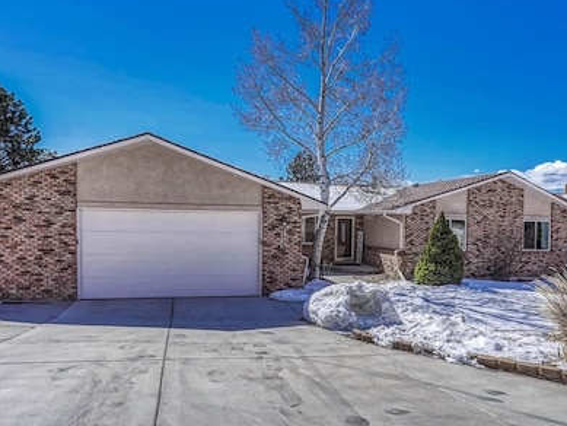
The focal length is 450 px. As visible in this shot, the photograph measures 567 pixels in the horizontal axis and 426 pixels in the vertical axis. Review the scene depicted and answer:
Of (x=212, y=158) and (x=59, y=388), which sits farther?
(x=212, y=158)

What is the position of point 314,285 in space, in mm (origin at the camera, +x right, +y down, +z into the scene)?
(917, 2223, 13994)

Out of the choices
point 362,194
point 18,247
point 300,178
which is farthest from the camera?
point 300,178

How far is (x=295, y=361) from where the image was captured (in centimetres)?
635

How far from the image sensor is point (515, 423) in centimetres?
441

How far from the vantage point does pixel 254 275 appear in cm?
1215

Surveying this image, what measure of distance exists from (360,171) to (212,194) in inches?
212

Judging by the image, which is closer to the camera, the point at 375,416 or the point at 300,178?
the point at 375,416

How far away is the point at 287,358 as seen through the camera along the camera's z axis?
6.49 m

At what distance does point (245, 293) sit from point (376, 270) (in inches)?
351

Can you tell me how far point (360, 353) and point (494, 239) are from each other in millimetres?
13621

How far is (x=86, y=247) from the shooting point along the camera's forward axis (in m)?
10.9

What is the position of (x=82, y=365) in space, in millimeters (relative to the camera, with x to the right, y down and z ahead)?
(-2636, 1993, 5751)

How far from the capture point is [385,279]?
53.9 feet

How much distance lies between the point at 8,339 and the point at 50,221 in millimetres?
4203

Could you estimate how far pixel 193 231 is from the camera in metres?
11.6

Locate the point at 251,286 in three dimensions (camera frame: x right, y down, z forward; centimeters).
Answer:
(-88, 198, 1212)

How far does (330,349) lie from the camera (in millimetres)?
7075

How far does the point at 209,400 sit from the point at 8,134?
23.8 meters

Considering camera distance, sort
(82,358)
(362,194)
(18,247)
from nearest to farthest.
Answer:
(82,358), (18,247), (362,194)

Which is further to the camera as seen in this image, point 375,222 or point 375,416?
point 375,222

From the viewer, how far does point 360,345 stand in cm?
744

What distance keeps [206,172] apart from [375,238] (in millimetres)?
11203
